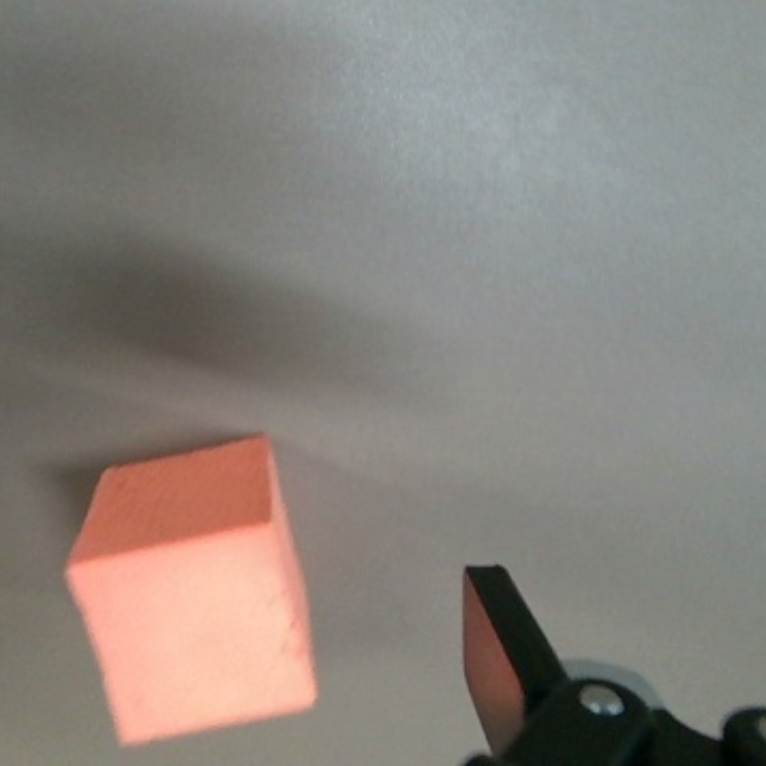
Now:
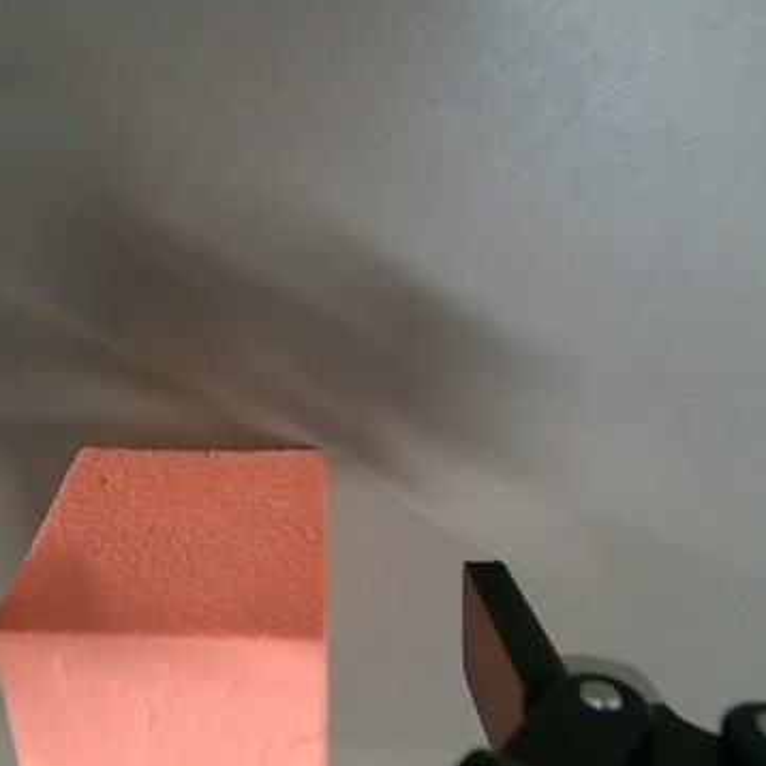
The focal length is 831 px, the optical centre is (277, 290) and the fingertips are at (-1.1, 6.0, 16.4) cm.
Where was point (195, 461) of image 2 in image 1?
[183, 459]
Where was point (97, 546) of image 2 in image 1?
[123, 518]
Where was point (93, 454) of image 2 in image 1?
[119, 462]
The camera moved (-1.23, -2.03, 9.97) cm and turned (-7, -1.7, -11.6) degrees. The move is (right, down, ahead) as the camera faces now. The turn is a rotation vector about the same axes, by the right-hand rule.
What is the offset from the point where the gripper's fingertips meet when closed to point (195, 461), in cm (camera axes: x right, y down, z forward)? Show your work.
Match in image 1: (183, 459)
Lens distortion: small
Corrected for the turn = (183, 459) rotated by (7, 1.7, 11.6) degrees = (188, 336)
Disparity in y = 336 - 461 = -125 px
Pixels from centre = 336 - 290 = 46 px
Depth = (focal length × move down - pixels from centre × move ahead) / disparity = (831 × (-2.03) - 46 × 9.97) / (-125) = (-1686.93 - 458.62) / (-125) = -2145.55 / (-125) = 17.2 cm
Right of the camera = (x - centre x) × depth / focal length = (195 - 277) × 17.2 / 831 = -1.7 cm
Down from the camera = (y - centre y) × depth / focal length = (461 - 290) × 17.2 / 831 = 3.5 cm
From the fingertips = (right, down, depth) - fingertips = (-1.7, 3.5, 17.2) - (-1.1, 6.0, 16.4) = (-0.6, -2.5, 0.8) cm
If I closed now, would that point be between the fingertips? no
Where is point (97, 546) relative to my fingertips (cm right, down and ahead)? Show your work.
Match in image 1: (123, 518)
Lens distortion: small
Corrected for the turn = (123, 518) rotated by (7, 1.7, 11.6) degrees = (120, 380)
Disparity in y = 380 - 546 = -166 px
Pixels from centre = 380 - 290 = 90 px
Depth = (focal length × move down - pixels from centre × move ahead) / disparity = (831 × (-2.03) - 90 × 9.97) / (-166) = (-1686.93 - 897.3) / (-166) = -2584.23 / (-166) = 15.6 cm
Right of the camera = (x - centre x) × depth / focal length = (97 - 277) × 15.6 / 831 = -3.4 cm
Down from the camera = (y - centre y) × depth / focal length = (546 - 290) × 15.6 / 831 = 4.8 cm
From the fingertips = (right, down, depth) - fingertips = (-3.4, 4.8, 15.6) - (-1.1, 6.0, 16.4) = (-2.3, -1.2, -0.8) cm
If I closed now, would that point be between the fingertips? maybe
